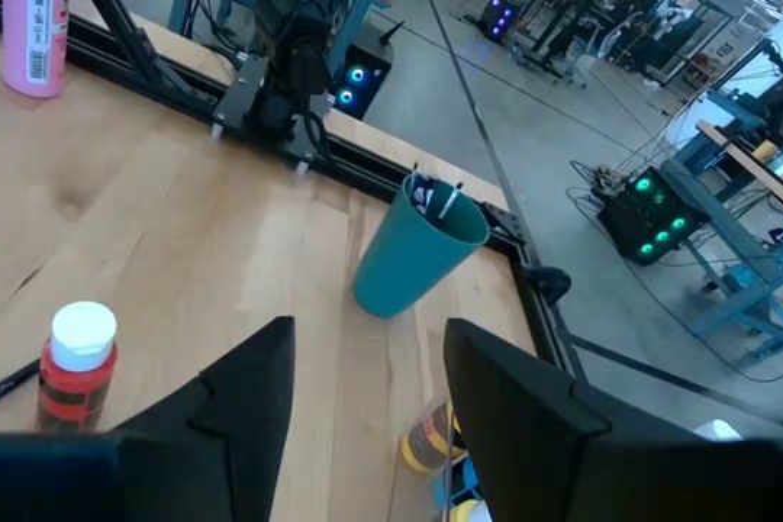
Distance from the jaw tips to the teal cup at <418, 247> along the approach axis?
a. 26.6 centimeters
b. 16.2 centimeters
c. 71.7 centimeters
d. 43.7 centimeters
a
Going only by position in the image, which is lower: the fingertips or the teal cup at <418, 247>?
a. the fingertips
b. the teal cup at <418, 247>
a
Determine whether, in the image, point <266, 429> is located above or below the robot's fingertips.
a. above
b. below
b
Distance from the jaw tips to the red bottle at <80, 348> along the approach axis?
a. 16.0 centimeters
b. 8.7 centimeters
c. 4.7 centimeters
b
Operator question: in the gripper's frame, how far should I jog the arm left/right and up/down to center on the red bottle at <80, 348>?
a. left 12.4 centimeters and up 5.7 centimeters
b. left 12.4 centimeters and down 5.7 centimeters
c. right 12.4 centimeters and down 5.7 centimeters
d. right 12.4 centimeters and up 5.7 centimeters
b
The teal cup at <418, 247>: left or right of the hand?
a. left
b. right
b
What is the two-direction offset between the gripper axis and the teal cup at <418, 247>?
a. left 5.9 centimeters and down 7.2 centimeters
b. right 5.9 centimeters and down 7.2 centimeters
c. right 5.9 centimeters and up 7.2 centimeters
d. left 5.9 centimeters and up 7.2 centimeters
b
